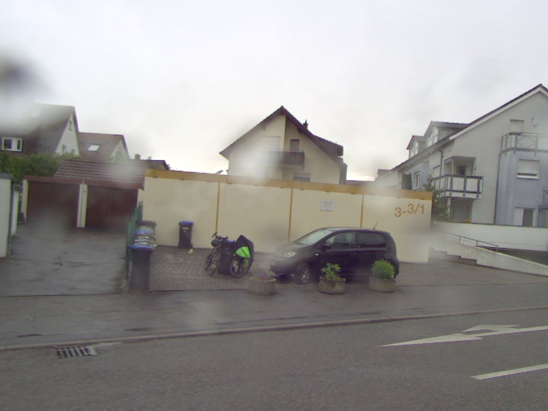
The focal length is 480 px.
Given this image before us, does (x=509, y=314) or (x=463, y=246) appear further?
(x=463, y=246)

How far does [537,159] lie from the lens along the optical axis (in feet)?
100

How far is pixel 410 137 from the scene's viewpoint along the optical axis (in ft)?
143

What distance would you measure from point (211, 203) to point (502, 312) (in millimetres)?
12282

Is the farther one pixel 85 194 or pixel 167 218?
pixel 85 194

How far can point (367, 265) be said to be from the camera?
40.5ft

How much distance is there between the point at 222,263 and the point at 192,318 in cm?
525

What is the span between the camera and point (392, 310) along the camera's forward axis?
9.48 metres

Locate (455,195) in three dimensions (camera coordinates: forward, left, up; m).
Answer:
(32.48, -12.04, 0.63)

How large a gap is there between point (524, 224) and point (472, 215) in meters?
3.77

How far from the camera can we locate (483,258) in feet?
72.6

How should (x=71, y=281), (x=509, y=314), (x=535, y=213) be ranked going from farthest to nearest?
(x=535, y=213) → (x=71, y=281) → (x=509, y=314)

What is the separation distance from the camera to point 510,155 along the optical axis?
100ft

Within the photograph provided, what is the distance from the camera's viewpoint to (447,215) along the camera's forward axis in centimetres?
3402

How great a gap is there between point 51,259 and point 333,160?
30201mm

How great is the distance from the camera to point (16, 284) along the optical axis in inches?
391

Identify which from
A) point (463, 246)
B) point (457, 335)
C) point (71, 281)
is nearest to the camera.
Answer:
point (457, 335)

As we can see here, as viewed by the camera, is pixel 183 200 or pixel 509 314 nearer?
pixel 509 314

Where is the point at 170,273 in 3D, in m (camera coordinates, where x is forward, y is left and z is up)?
(12.05, 2.61, -1.65)

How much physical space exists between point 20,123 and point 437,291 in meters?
38.2

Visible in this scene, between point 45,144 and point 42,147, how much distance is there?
383mm

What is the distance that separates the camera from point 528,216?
2898 cm

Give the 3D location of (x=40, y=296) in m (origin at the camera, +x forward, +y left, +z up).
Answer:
(9.04, 4.44, -1.65)
